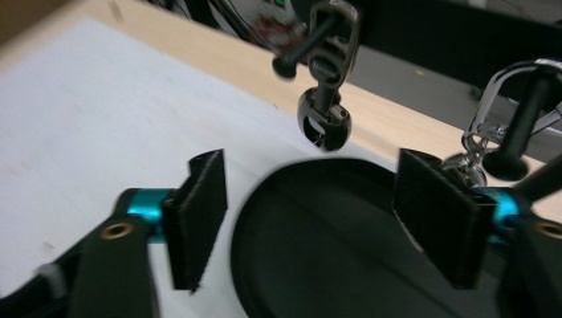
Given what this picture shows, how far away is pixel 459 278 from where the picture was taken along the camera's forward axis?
2.81 inches

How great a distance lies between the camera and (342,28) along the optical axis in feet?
0.368

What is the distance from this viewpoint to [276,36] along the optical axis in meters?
1.317

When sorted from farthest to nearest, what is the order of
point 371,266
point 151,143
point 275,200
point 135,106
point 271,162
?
point 135,106, point 151,143, point 271,162, point 275,200, point 371,266

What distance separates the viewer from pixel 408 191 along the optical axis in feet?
0.315

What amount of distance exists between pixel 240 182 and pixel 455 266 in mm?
225

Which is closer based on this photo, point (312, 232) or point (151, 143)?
point (312, 232)

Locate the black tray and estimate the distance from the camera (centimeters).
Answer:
(318, 264), 23.4 centimeters

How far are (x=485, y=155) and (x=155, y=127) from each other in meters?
0.324

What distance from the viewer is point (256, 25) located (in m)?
1.373

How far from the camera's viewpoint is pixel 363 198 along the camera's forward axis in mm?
256

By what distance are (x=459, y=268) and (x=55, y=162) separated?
0.387m

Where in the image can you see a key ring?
(325, 73)

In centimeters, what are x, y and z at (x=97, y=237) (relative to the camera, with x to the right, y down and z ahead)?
(-3.9, 1.7, 6.2)

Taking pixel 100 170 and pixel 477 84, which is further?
pixel 100 170

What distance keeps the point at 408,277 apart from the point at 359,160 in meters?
0.098

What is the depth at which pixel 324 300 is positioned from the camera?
8.68 inches

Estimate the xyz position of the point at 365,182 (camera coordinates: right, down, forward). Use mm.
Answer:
(76, 21, 259)

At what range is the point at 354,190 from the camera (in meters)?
0.260
